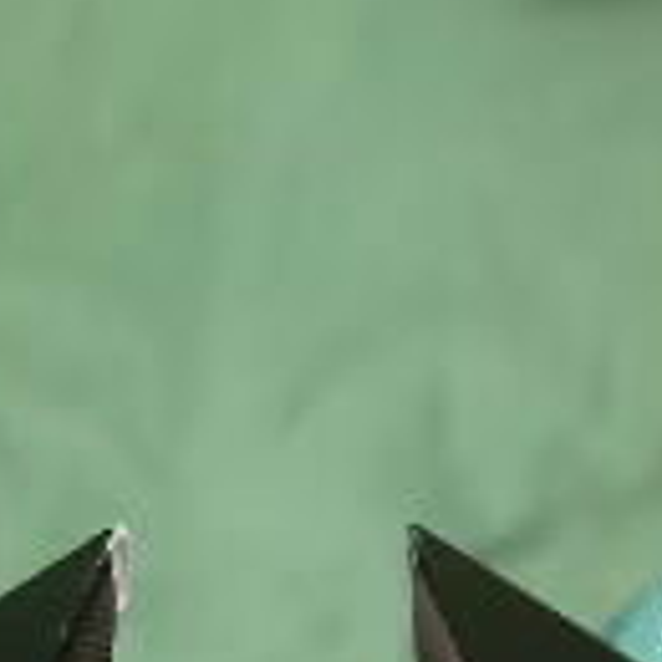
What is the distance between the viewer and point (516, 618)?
0.134m

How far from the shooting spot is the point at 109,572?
15.3 centimetres

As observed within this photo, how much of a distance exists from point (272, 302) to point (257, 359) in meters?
0.020

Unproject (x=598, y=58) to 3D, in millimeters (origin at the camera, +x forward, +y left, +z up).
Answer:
(368, -80, 82)

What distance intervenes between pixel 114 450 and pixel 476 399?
0.128m

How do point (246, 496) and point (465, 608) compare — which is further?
point (246, 496)

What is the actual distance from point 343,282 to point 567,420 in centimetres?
8.4

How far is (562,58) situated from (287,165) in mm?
91

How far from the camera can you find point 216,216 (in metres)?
0.395

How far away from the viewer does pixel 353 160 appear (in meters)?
0.387

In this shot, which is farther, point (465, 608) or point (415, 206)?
point (415, 206)

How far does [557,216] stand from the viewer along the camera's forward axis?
0.374 metres

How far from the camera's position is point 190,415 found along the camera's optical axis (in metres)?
0.407

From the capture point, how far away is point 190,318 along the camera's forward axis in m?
0.401

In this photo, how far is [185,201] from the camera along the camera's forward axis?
39.4cm

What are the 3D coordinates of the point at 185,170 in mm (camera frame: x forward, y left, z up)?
(392, 49, 54)

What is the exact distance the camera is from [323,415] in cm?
39.6

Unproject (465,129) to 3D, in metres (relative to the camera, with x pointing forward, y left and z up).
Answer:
(0.379, -0.042, 0.063)

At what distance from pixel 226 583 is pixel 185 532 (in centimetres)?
2.3

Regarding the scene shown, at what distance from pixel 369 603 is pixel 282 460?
5.6 centimetres

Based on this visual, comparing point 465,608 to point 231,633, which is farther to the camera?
point 231,633
